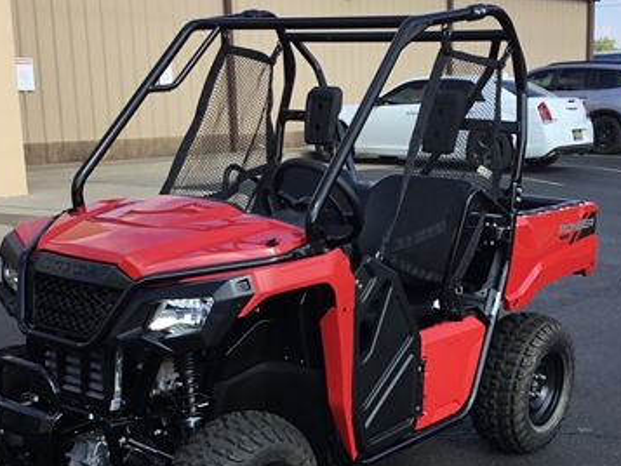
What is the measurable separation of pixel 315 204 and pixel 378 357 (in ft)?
2.38

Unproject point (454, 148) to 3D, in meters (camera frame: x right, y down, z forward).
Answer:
(0.60, -0.35, 4.13)

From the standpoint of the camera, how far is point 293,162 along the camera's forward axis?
4.04 m

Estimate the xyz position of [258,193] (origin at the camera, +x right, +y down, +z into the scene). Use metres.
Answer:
(-0.22, -0.17, 4.28)

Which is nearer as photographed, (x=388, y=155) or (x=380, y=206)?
(x=380, y=206)

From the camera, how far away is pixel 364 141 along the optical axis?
14855mm

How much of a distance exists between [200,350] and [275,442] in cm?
38

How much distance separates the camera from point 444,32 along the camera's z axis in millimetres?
3976

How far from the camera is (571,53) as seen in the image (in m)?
27.5

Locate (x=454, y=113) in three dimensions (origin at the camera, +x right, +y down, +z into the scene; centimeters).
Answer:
(57, -47, 393)

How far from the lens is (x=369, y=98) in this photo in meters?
3.43

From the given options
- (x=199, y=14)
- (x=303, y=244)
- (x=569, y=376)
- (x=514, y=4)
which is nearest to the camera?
(x=303, y=244)

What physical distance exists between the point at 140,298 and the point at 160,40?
14.4 metres

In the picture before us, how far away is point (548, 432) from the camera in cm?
460

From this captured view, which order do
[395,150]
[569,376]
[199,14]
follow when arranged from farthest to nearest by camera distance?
[199,14] → [395,150] → [569,376]

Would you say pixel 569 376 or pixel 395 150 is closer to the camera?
pixel 569 376

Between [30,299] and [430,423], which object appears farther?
[430,423]

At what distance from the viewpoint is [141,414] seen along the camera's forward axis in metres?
3.17

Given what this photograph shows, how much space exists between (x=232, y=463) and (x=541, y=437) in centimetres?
210

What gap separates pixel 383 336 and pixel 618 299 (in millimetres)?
4646

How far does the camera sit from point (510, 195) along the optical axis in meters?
4.38

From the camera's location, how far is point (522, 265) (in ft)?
14.8

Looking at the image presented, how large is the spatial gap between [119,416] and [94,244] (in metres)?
0.56
